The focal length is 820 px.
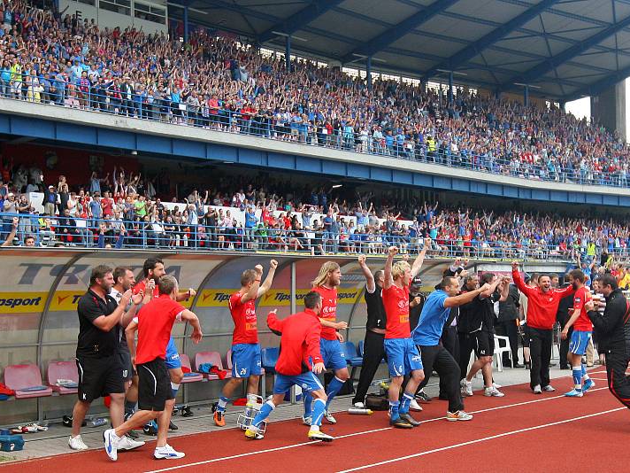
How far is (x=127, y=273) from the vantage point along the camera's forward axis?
9843mm

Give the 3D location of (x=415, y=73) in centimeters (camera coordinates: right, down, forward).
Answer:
(590, -954, 4790)

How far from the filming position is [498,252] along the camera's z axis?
36.3m

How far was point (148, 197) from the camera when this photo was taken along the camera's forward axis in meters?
25.1

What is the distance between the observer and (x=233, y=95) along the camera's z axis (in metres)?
30.1

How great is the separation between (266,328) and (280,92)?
63.0 ft

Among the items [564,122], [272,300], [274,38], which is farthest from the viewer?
[564,122]

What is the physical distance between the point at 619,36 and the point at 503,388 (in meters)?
37.1

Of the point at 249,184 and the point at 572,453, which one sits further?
the point at 249,184

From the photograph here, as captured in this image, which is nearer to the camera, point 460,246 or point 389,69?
point 460,246

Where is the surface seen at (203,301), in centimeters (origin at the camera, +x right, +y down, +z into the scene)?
(-191, 112, 1407)

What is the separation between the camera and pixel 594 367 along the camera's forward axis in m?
19.4

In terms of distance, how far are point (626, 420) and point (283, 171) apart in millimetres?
23423

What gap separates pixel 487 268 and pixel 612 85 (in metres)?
30.4

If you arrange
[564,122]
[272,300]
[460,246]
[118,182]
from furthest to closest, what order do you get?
[564,122]
[460,246]
[118,182]
[272,300]

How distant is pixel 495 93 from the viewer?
52385 mm

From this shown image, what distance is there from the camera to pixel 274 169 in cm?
3327

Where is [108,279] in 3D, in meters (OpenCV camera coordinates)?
(-2.46, 0.51, 9.74)

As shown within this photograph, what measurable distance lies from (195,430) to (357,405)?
2710mm

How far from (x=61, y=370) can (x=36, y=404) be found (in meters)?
0.58

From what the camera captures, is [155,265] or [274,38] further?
[274,38]

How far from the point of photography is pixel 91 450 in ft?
32.9

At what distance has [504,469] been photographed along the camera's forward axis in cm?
870
